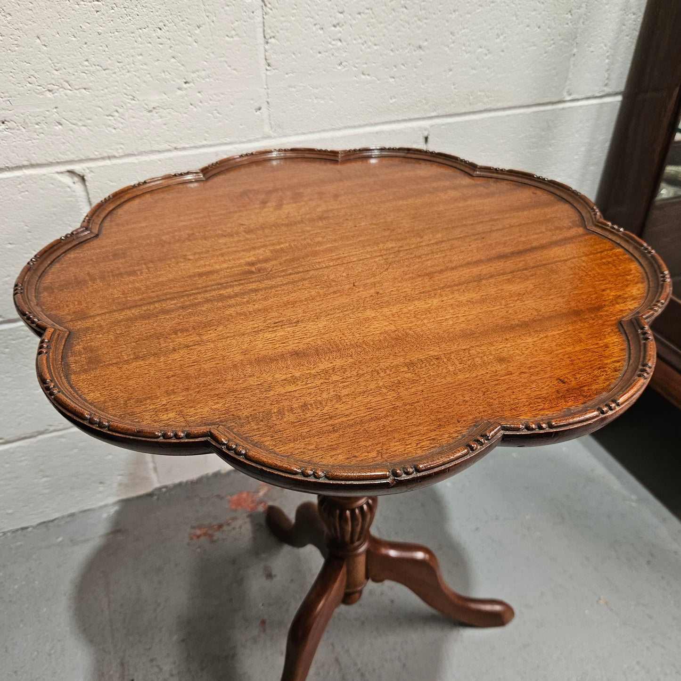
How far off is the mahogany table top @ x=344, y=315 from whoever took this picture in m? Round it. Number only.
0.88
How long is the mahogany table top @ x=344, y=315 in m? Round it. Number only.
0.61
